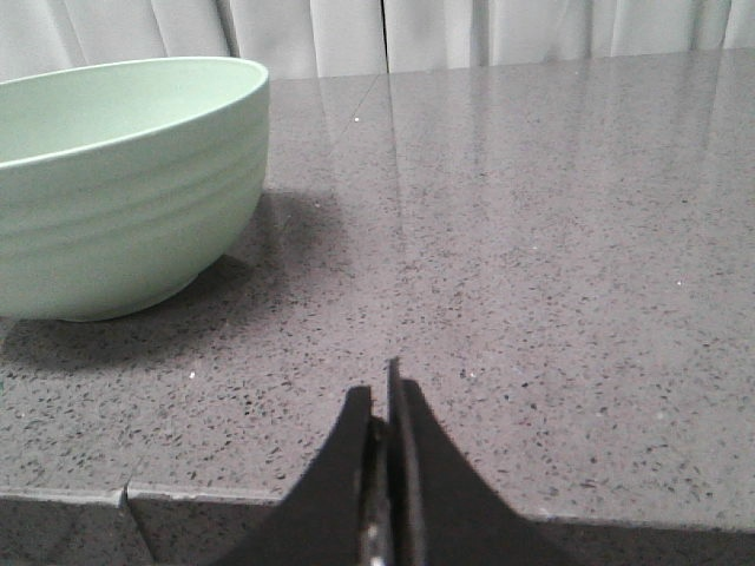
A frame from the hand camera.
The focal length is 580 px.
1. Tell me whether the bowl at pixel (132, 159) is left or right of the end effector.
left
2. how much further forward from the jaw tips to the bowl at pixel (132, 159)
around 11.2 cm
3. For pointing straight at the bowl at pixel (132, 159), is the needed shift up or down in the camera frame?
up
